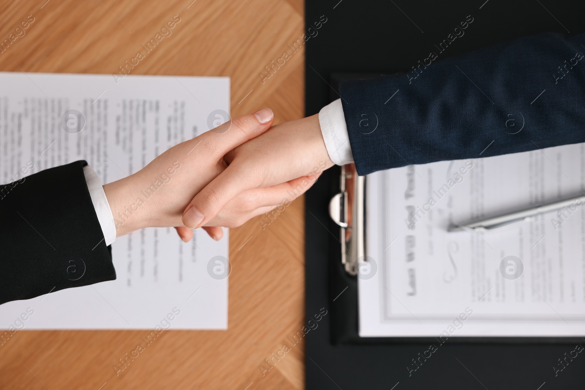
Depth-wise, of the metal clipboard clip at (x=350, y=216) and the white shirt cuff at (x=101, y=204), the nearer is the white shirt cuff.
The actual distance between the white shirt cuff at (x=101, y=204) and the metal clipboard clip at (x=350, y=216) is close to 0.197 metres.
